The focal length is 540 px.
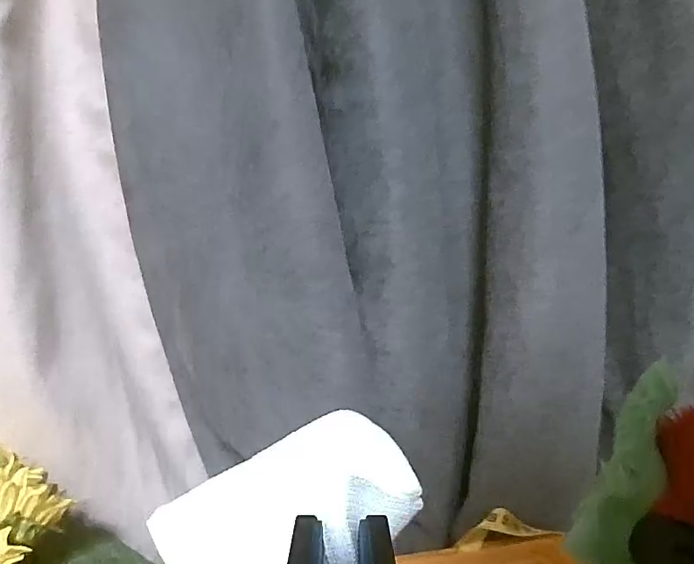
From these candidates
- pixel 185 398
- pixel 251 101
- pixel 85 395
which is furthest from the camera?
pixel 185 398

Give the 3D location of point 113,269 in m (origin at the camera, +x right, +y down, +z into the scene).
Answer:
(-0.182, -0.016, 0.396)

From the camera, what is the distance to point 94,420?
1.151ft

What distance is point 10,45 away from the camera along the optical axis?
30.8 centimetres

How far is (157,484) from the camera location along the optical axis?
380 millimetres

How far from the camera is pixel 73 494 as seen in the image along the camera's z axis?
331mm

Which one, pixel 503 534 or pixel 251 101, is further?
pixel 503 534

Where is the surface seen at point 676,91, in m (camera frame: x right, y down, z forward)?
(0.260, -0.168, 0.358)

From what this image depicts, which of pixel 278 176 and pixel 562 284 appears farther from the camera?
pixel 562 284

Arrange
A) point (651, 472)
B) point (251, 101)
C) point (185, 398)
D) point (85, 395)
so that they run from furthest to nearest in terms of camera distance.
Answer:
point (185, 398)
point (85, 395)
point (251, 101)
point (651, 472)

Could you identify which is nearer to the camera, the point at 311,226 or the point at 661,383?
the point at 661,383

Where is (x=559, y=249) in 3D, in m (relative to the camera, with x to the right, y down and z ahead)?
(0.146, -0.027, 0.353)

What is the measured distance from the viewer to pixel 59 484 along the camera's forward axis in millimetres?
325

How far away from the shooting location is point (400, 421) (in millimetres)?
371

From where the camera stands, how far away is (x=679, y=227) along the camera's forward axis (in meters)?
0.371

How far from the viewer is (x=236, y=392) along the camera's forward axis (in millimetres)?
358

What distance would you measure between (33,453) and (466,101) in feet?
1.294

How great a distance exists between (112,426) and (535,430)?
12.39 inches

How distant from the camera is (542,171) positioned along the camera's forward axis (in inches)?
13.77

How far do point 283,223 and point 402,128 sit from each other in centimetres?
10.0

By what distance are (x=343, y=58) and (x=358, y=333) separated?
0.185 metres

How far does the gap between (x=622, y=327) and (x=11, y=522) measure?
48.0cm

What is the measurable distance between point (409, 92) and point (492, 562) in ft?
1.135
